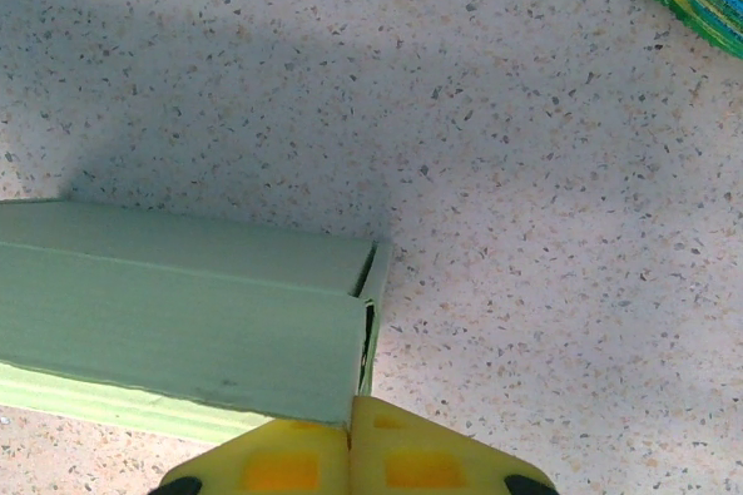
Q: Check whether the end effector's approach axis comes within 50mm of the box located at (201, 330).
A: yes
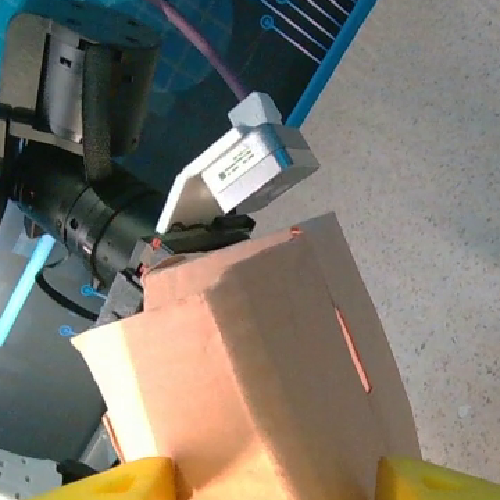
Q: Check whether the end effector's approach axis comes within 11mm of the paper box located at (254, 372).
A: no
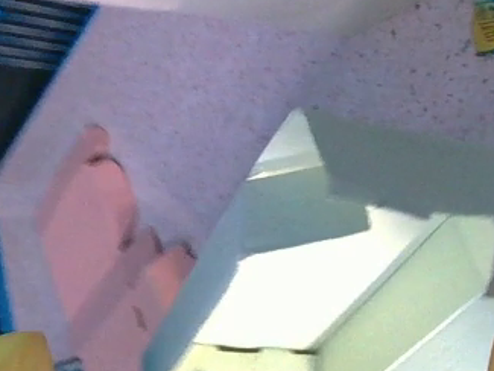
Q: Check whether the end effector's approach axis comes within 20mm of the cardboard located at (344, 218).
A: no
